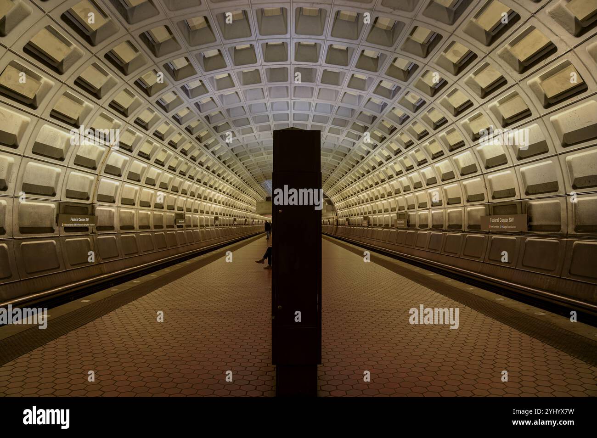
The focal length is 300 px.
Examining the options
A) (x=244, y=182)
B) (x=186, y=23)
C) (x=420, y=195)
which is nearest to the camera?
(x=186, y=23)

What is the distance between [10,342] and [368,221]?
23.8 metres

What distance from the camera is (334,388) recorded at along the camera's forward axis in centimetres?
331

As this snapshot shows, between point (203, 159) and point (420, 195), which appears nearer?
point (420, 195)

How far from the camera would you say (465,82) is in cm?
934

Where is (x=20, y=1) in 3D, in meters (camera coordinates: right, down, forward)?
(-5.22, -4.08, 5.61)

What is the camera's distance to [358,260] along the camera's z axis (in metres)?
15.6

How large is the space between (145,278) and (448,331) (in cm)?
936

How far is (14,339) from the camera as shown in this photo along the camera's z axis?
4.73 metres

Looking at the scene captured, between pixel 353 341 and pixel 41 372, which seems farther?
pixel 353 341

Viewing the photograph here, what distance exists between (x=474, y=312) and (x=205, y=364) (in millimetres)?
5523

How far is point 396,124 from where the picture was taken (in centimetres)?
1436

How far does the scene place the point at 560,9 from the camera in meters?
5.89

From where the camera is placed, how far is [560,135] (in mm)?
7312

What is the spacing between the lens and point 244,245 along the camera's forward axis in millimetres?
25938

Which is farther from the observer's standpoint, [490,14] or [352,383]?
[490,14]

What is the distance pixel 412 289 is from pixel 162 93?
10.8m

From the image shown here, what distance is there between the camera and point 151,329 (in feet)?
17.1

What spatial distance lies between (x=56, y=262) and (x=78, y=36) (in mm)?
5690

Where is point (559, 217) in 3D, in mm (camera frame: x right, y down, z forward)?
(6636, -29, 7617)

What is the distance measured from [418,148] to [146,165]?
1271 centimetres

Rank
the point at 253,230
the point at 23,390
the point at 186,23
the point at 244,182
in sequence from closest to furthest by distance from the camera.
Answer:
1. the point at 23,390
2. the point at 186,23
3. the point at 244,182
4. the point at 253,230
